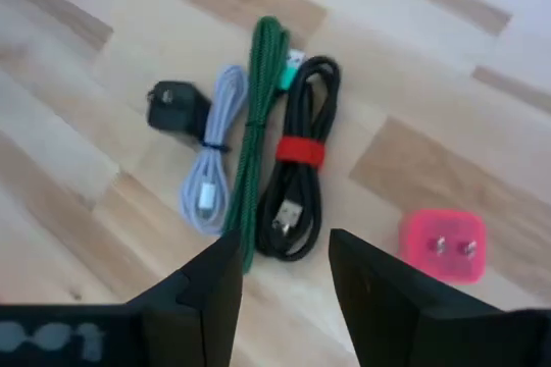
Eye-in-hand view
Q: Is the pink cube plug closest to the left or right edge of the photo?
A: Right.
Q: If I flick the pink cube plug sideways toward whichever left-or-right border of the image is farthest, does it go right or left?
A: Left.
